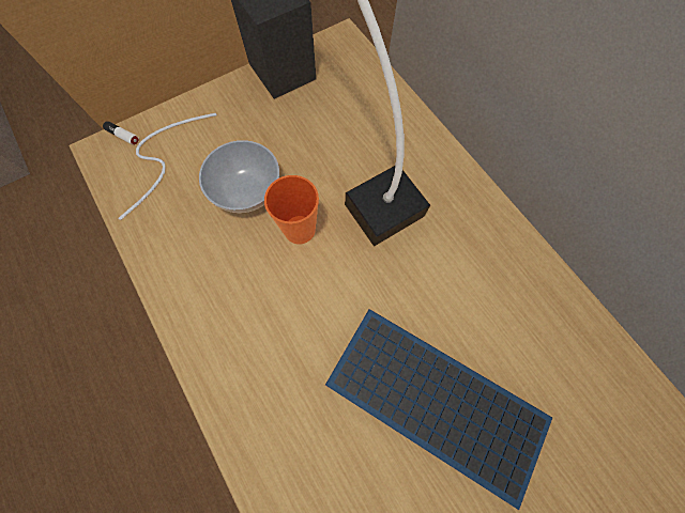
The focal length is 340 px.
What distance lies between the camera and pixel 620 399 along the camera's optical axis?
0.506m

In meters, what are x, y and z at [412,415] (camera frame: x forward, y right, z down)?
(0.479, 0.098, 0.223)

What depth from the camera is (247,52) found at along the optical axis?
0.661 meters

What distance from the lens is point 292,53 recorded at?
606 mm

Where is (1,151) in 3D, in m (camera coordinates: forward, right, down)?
(1.524, -1.523, -0.471)

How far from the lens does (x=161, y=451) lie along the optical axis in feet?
4.202

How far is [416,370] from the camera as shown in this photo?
49.8cm

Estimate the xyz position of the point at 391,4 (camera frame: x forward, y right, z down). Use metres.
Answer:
(2.049, 0.292, -1.514)

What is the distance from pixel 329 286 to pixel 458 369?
0.756ft

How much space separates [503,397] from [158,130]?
73.7cm

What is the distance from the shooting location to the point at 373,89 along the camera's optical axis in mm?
684

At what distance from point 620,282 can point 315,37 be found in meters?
0.797

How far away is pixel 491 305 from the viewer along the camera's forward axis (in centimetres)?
54.8

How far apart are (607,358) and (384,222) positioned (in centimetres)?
40.0

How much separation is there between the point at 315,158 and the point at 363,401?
42.1cm

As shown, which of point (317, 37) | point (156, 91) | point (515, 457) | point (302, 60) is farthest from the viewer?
point (156, 91)

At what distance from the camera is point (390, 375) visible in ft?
1.625

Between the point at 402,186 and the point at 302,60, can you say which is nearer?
the point at 402,186

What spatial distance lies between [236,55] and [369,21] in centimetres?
82.3

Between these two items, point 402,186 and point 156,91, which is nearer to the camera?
point 402,186

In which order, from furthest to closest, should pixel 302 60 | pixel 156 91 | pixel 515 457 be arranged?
pixel 156 91 > pixel 302 60 > pixel 515 457

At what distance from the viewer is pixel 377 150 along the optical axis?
638 mm

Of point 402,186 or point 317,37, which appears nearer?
point 402,186
